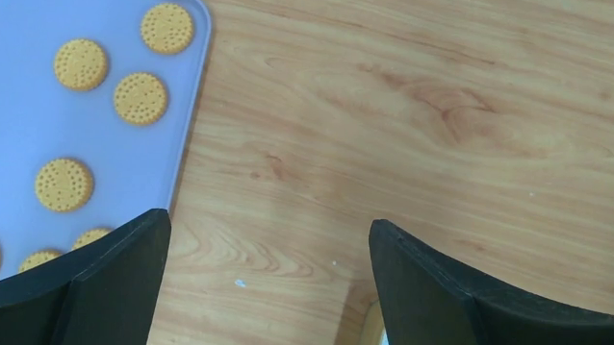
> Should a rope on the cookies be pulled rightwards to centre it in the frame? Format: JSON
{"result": "yes"}
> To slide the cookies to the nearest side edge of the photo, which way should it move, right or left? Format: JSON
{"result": "left"}
